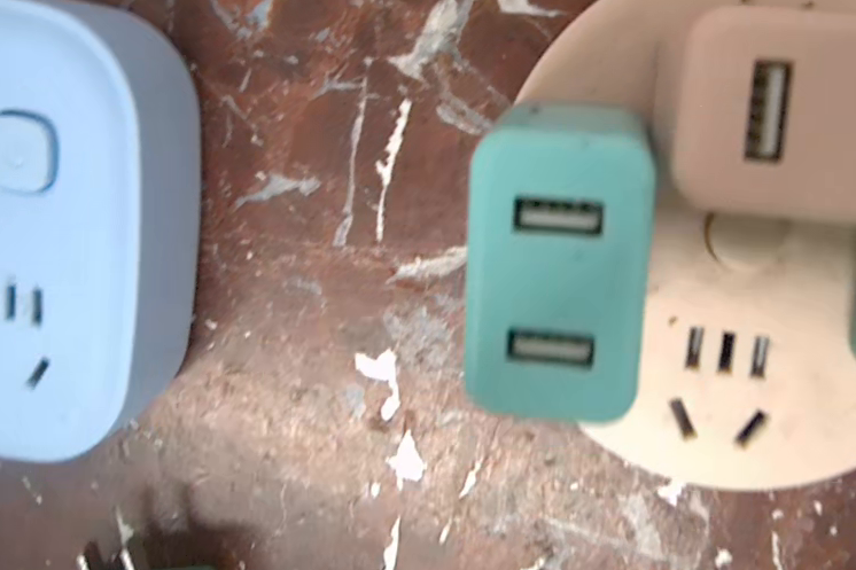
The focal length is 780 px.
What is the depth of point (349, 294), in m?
0.19
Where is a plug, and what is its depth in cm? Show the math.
Location: (565, 157)
Endpoints: (469, 255), (648, 267)
Apparent span = sqrt((648 - 469)**2 + (267 - 255)**2) = 179 px
Actual span ~ 2.5 cm
Distance = focal length * actual span / apparent span = 780 * 2.5 / 179 = 10.9 cm
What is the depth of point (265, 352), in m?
0.20
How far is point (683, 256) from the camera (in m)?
0.15
